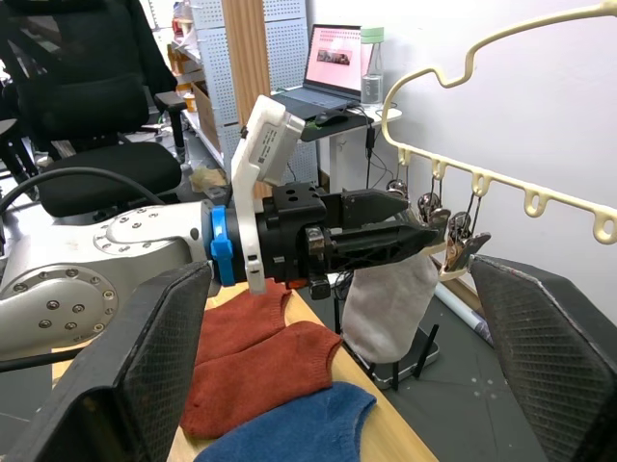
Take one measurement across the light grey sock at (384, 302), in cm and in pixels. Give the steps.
Real size ≈ 7.3 cm
Endpoints: (349, 289), (422, 317)
Size in pixels = √((422 - 349)² + (317 - 289)²) = 78 px
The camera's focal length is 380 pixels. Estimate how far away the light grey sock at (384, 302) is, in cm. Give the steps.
Distance from the camera = focal length × real size / size in pixels = 380 × 7.3 / 78 = 35.6 cm
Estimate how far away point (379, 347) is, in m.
0.373
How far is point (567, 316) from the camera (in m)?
0.068
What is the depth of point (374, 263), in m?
0.255
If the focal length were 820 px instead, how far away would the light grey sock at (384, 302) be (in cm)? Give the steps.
Distance from the camera = focal length × real size / size in pixels = 820 × 7.3 / 78 = 76.7 cm
